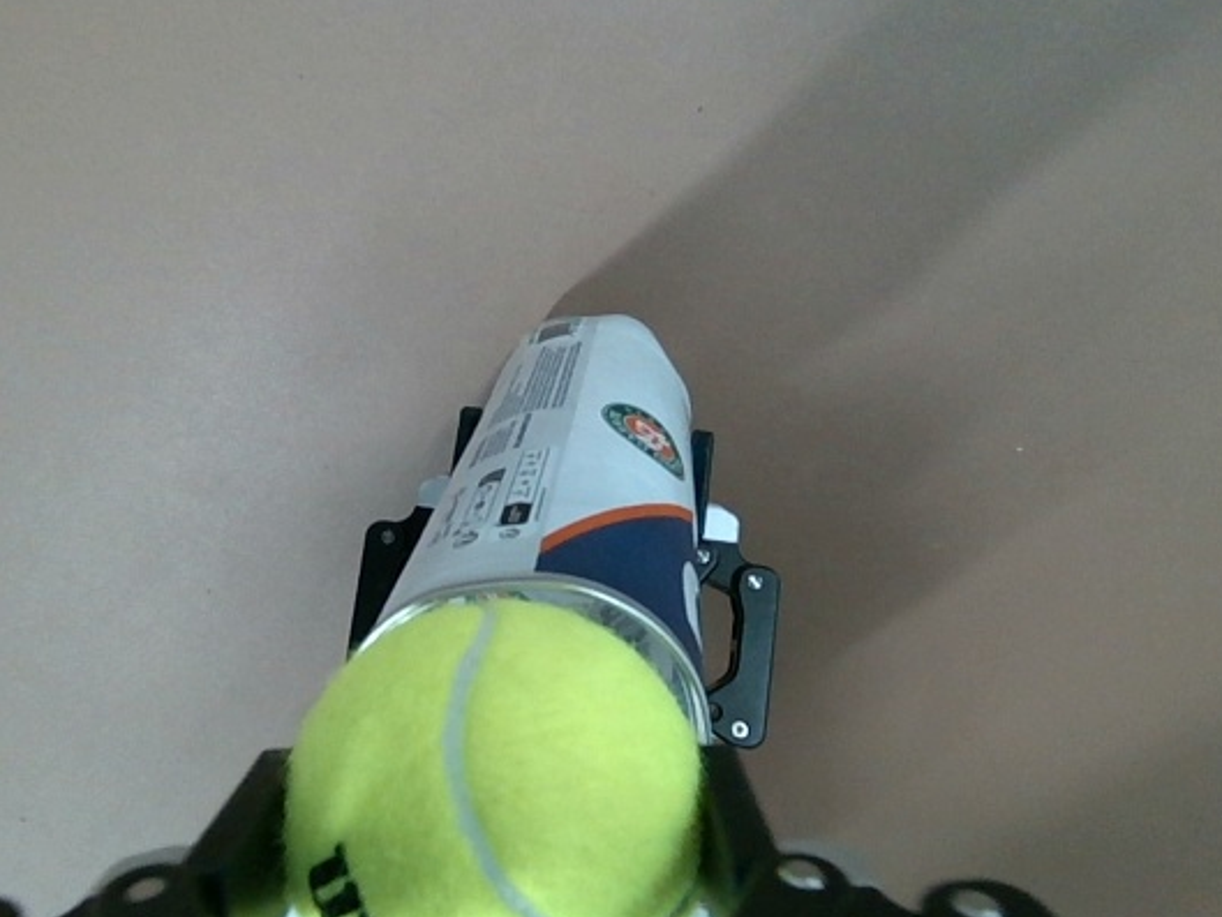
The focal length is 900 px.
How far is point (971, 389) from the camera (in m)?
0.350
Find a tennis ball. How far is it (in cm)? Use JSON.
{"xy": [493, 795], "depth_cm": 11.3}
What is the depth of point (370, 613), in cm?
26.8
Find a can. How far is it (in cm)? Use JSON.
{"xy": [564, 507], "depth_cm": 19.4}
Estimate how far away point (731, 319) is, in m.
0.345
